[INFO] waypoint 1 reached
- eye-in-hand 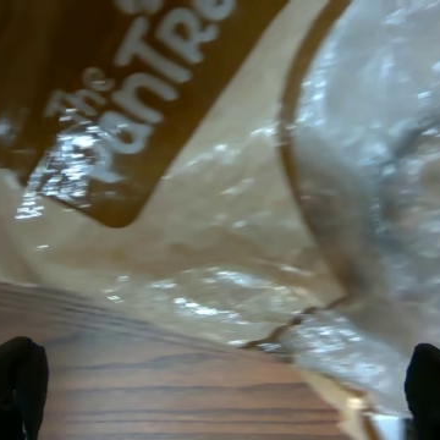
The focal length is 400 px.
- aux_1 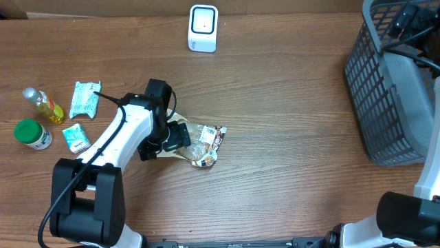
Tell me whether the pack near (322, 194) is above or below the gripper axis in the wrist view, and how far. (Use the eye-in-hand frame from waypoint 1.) In the gripper frame, the vertical correction needed to align with the pack near (322, 194) is 2.8 centimeters up.
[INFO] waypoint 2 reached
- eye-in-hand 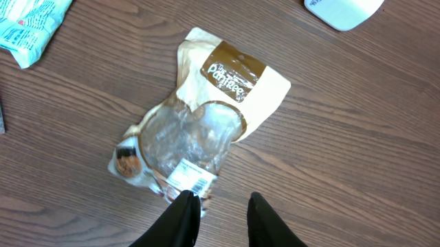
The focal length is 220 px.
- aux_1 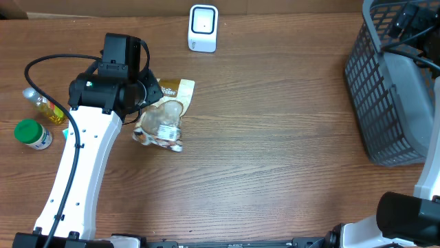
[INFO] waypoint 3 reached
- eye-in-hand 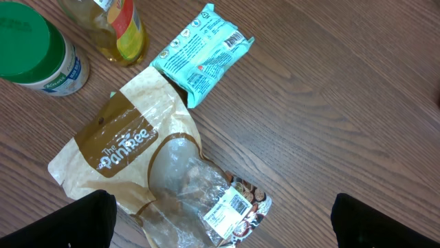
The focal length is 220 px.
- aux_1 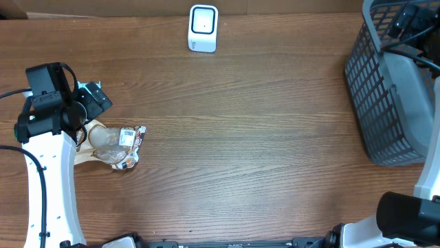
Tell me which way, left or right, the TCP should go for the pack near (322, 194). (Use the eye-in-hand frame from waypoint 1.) The lateral correction needed for the pack near (322, 194) is to the right.
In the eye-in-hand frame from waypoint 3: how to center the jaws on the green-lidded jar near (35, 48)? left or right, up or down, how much Before approaching the green-lidded jar near (35, 48), the arm must first move 15.9 centimeters left and 4.7 centimeters up.
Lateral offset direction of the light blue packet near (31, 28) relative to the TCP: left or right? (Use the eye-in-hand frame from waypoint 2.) The light blue packet near (31, 28) lies to the gripper's left.
